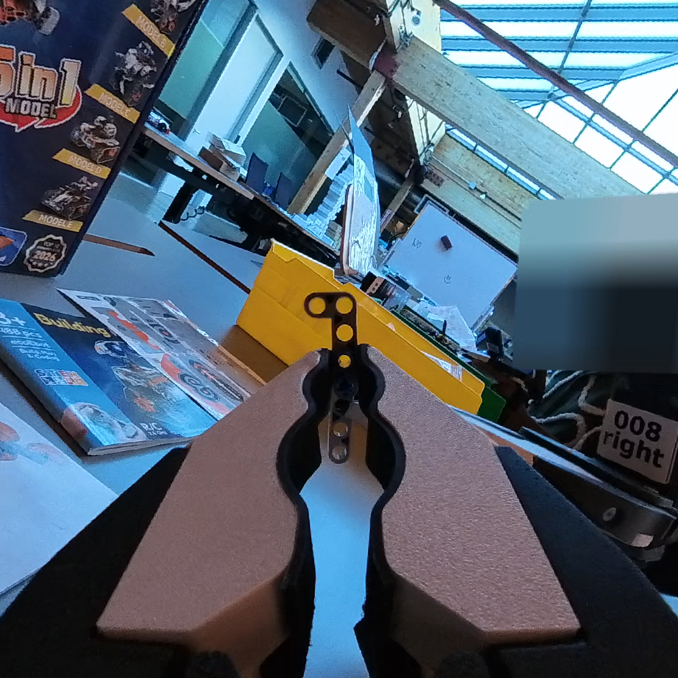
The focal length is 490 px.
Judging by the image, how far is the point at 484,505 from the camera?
0.258 ft

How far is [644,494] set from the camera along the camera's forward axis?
0.618 ft

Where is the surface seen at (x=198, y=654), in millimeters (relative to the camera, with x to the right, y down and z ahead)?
(-18, 41, 58)

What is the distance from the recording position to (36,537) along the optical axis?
167 mm

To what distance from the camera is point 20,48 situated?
0.872ft

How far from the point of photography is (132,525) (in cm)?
7.7

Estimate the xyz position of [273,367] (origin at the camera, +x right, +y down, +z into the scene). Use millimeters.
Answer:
(-67, 37, 511)

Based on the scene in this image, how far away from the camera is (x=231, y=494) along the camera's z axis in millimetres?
83

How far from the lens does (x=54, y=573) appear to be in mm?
69

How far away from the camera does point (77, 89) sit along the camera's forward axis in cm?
30.4

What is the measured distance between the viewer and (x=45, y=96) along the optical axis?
289mm

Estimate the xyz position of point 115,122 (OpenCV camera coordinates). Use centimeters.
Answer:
(-14.2, -13.3, 34.0)
